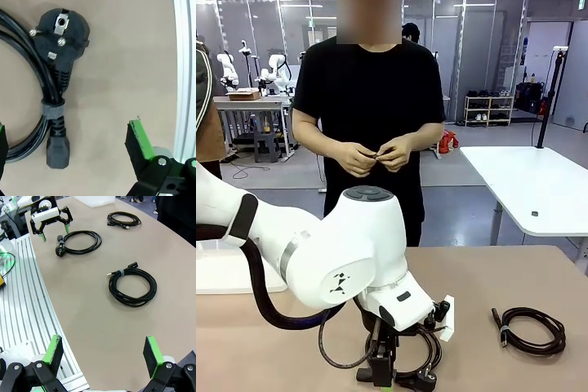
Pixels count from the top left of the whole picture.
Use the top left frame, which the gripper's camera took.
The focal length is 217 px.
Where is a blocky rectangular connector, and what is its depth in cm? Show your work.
Pixel: (57, 149)
Opposite edges: (46, 152), (69, 152)
Size in pixels = 69 − 46 = 23 px
True size ≈ 2.1 cm
Depth = focal length × true size ÷ size in pixels = 217 × 2.1 ÷ 23 = 19.8 cm
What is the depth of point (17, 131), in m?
0.20
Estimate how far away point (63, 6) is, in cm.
16.9
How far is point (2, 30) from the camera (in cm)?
17.1
